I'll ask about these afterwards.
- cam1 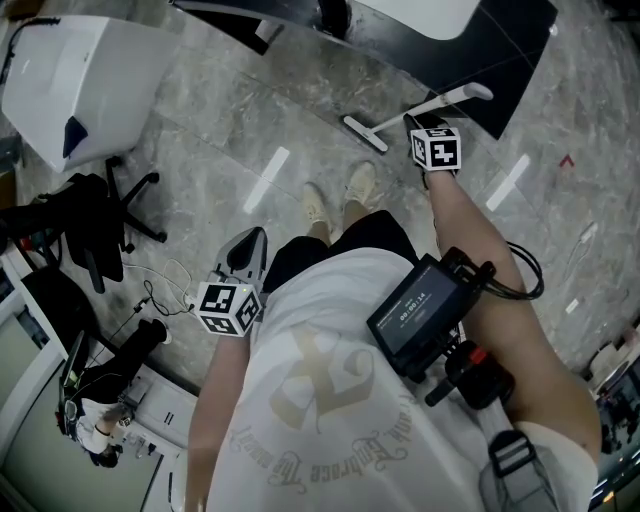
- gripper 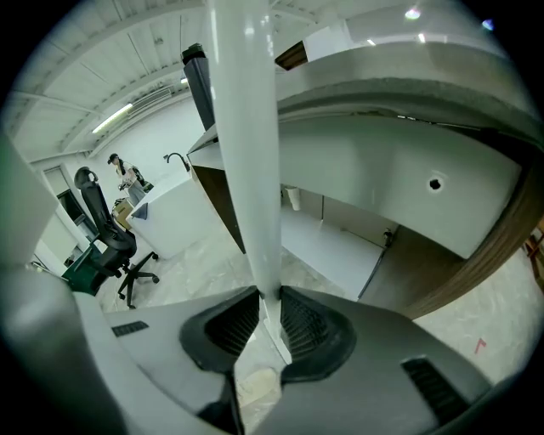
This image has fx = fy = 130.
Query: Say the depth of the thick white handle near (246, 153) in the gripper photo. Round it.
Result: 5 cm
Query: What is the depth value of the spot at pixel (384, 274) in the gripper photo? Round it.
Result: 39 cm
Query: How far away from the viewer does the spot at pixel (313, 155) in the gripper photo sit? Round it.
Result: 7 cm
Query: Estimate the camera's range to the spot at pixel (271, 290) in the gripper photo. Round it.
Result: 9 cm
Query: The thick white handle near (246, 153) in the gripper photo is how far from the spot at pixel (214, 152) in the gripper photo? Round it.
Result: 21 cm
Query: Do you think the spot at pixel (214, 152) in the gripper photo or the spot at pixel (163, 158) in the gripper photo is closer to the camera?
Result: the spot at pixel (214, 152) in the gripper photo
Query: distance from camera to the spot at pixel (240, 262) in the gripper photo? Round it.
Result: 91 cm
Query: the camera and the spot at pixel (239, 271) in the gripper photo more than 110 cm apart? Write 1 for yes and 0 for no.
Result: 0
